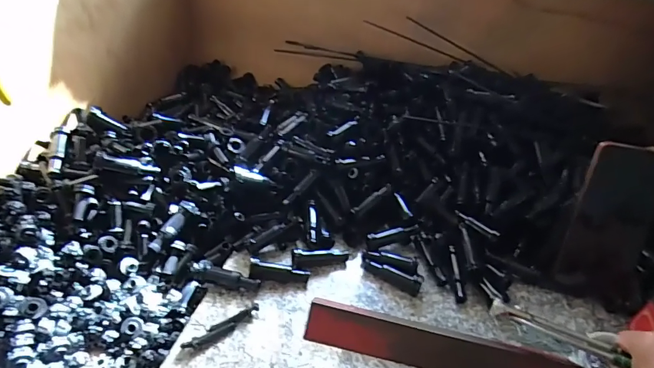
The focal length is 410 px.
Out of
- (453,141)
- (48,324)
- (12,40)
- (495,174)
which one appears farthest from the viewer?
(453,141)

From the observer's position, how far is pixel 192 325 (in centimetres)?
40.4

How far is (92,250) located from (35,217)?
2.52 inches

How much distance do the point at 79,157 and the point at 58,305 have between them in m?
0.172

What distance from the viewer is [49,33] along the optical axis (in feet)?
1.520

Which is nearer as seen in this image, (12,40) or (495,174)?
(12,40)

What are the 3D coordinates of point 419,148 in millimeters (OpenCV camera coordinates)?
(130, -50, 585)

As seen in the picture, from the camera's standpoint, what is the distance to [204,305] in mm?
424

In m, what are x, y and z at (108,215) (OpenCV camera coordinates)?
(-0.243, 0.035, 0.460)

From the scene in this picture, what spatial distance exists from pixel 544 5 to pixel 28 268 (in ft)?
2.436

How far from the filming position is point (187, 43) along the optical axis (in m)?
0.758

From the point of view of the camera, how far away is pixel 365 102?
0.591 meters

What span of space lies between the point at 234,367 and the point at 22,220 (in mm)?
256

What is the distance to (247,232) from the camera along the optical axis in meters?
0.498

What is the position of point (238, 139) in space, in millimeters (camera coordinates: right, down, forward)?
(-121, -61, 568)

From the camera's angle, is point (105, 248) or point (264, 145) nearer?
point (105, 248)

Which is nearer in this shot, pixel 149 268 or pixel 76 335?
pixel 76 335

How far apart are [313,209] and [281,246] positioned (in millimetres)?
61

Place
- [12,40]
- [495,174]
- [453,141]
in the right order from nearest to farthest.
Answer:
[12,40] < [495,174] < [453,141]

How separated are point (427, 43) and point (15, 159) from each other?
56.4 cm

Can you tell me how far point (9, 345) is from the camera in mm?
359

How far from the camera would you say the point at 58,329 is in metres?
0.384

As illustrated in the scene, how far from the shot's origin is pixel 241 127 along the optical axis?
602 millimetres
